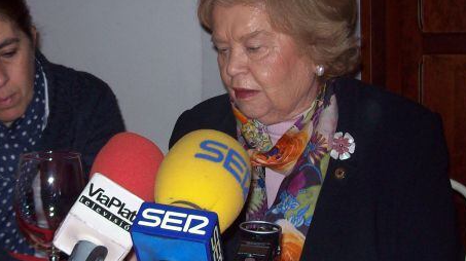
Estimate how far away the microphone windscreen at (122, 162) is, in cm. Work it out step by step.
Opposite edges: (91, 166), (154, 195)
Actual size ≈ 9.7 cm
Apparent size = √((154 − 91)² + (195 − 166)²) = 69 px
Focal length ≈ 670 px
Distance = focal length × actual size ÷ apparent size = 670 × 9.7 ÷ 69 = 94.2 cm
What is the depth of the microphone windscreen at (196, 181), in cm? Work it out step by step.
Opposite edges: (164, 156), (247, 196)
Actual size ≈ 11.6 cm
Apparent size = √((247 − 164)² + (196 − 156)²) = 92 px
Distance = focal length × actual size ÷ apparent size = 670 × 11.6 ÷ 92 = 84.5 cm
